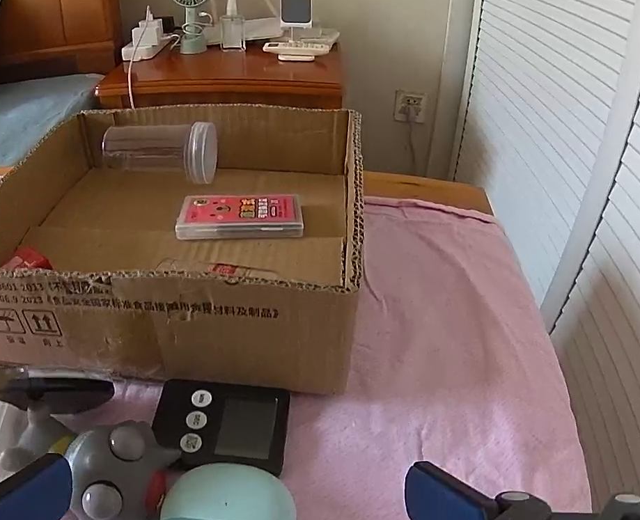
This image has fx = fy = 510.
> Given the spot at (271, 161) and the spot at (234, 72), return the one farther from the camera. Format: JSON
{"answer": "spot at (234, 72)"}
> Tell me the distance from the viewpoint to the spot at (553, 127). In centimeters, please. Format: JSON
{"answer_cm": 77.1}
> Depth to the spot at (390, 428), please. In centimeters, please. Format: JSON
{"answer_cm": 26.1}
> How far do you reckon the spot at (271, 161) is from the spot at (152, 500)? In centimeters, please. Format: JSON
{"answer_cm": 32.2}
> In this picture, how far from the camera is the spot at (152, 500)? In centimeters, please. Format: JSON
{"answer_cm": 19.9}
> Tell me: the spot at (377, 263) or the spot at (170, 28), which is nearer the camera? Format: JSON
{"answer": "spot at (377, 263)"}
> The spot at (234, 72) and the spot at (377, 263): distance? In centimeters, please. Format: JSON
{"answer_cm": 71.2}
